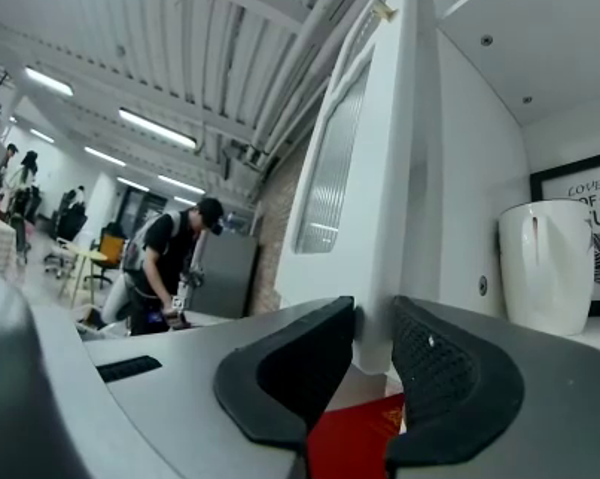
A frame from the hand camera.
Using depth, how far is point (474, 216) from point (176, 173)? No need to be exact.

Point (474, 216) and point (176, 173) sit about 5.3 m from each other.

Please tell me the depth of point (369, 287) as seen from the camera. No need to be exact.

Looking through the camera, point (369, 287) is about 0.1 m away.

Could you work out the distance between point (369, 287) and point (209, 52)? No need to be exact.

A straight line from point (369, 287) to point (209, 52) would be 2.5 m long.

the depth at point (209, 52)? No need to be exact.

The depth of point (209, 52) is 1.7 m.

